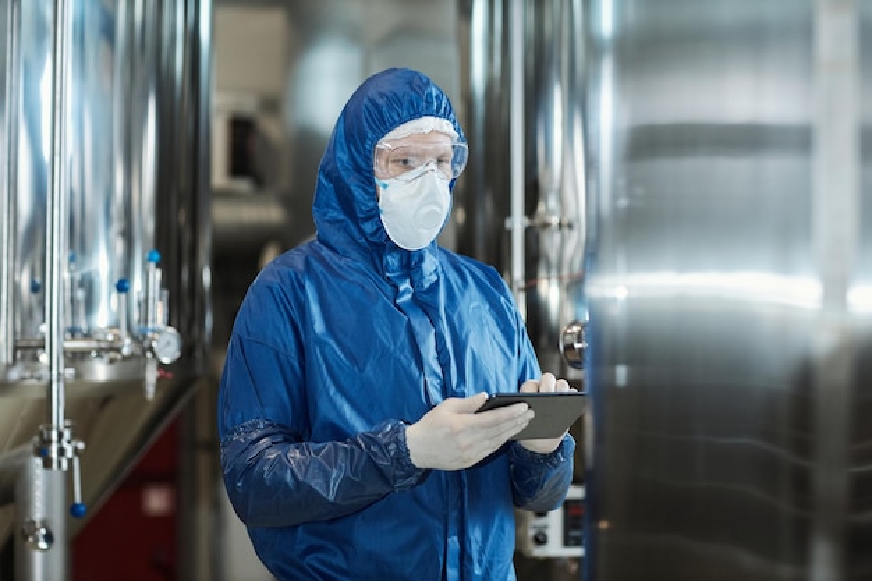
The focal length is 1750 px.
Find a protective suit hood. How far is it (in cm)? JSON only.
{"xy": [355, 165], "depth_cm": 248.3}
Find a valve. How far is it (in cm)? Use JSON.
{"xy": [63, 459], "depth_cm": 289.7}
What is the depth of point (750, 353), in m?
1.527
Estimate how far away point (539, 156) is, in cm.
362.7
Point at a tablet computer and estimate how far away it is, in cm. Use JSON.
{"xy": [545, 411], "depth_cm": 226.7}
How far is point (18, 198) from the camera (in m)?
3.087
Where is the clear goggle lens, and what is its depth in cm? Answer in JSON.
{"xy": [419, 160], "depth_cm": 247.1}
